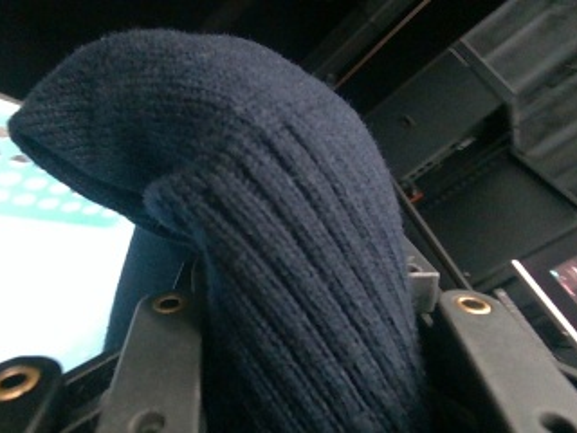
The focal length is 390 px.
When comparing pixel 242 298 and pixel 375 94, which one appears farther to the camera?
pixel 375 94

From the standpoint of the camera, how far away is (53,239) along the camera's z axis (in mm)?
252

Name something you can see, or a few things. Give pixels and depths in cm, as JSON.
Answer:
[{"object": "dark knit sock", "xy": [242, 208], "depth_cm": 6.1}]

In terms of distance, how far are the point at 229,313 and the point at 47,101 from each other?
0.055 metres

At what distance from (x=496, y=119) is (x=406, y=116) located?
326 mm

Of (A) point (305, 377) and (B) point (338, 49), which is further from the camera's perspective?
(B) point (338, 49)

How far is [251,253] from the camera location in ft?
0.200

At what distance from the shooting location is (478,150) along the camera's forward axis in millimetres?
1751

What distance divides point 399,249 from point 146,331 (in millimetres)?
47

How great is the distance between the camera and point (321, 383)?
6.1 centimetres

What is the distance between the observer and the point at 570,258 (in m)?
1.329

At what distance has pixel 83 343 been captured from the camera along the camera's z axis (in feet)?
0.745

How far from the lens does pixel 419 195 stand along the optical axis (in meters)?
1.867

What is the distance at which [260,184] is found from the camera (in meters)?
0.062

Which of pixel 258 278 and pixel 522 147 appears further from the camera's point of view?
pixel 522 147

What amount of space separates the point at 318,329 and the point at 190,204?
0.028 m

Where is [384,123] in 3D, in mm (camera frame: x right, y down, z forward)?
(325, -316, 1355)

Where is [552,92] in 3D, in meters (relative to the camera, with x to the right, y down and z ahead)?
(1.113, -0.522, 1.722)
